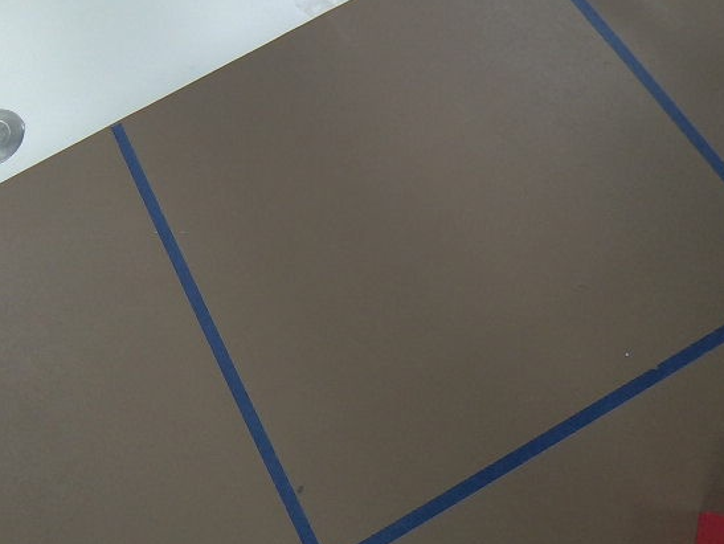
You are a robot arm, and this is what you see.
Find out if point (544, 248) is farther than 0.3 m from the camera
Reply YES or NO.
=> YES
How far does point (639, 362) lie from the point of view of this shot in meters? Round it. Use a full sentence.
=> The distance between the lens and point (639, 362) is 0.43 m.
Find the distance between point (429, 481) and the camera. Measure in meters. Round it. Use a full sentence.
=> The range from the camera to point (429, 481) is 0.43 m.
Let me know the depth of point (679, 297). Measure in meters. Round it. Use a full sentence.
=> The camera sees point (679, 297) at a depth of 0.44 m.
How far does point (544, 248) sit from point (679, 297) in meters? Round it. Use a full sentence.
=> Measured in 3D, the distance from point (679, 297) to point (544, 248) is 0.10 m.
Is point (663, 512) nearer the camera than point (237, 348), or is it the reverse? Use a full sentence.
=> Comparing point (663, 512) with point (237, 348), the nearer to the camera is point (663, 512).
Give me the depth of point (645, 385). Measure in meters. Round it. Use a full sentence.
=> From the lens, point (645, 385) is about 0.43 m away.
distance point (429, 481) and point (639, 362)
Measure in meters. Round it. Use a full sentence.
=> Point (639, 362) lies at a distance from point (429, 481) of about 0.17 m.
